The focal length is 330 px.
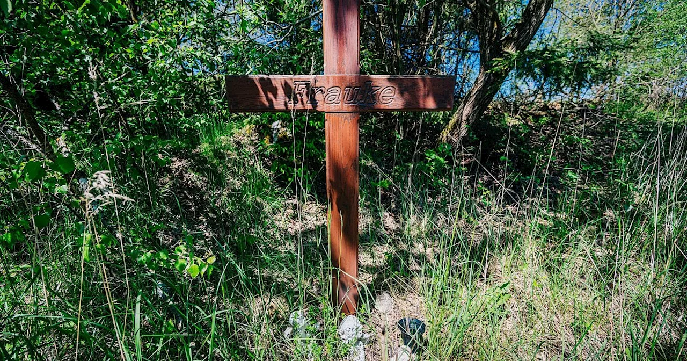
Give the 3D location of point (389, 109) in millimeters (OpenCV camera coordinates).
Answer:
(241, -366, 1709)

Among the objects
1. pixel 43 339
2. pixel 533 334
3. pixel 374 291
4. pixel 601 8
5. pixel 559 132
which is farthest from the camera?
pixel 601 8

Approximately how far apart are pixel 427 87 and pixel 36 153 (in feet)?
7.17

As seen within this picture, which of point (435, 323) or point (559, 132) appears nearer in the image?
point (435, 323)

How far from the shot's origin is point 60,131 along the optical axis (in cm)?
242

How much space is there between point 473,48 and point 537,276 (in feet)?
9.78

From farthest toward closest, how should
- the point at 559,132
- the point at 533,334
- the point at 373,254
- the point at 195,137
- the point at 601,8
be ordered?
the point at 601,8, the point at 559,132, the point at 195,137, the point at 373,254, the point at 533,334

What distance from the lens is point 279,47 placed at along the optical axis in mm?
3154

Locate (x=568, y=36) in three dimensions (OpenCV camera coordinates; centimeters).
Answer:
(313, -199, 458)

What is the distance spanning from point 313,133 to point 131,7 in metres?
2.24

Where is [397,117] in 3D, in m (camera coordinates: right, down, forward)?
(0.63, -0.74, 3.87)

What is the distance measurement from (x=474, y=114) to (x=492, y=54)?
0.60 m

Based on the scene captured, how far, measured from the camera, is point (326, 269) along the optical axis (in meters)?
2.07

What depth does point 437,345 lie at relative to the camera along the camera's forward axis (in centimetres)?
150

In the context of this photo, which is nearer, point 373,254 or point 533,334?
point 533,334

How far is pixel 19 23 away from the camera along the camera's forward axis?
1595 mm

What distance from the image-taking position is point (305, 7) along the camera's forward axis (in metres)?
3.42

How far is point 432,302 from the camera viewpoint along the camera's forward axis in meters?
1.68

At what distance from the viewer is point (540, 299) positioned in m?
1.85

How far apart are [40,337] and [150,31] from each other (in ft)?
5.47

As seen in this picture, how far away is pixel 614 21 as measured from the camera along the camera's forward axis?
5.32 meters

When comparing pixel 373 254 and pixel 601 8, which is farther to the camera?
pixel 601 8

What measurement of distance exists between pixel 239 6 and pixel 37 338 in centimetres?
239
